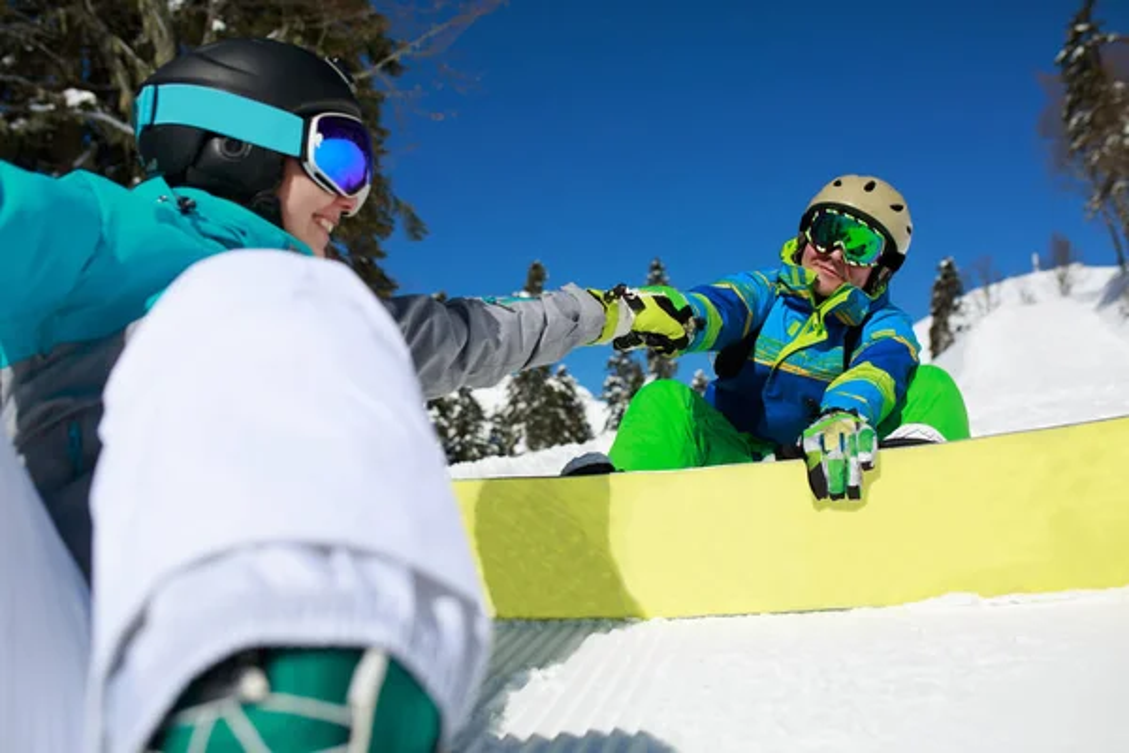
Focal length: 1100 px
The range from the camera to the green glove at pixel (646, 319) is 209 cm.
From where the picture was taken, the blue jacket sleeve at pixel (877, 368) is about 225 cm away.
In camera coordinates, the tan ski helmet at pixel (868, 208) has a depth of 246 cm.
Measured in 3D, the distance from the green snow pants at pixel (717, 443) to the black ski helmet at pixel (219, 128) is 144 cm.
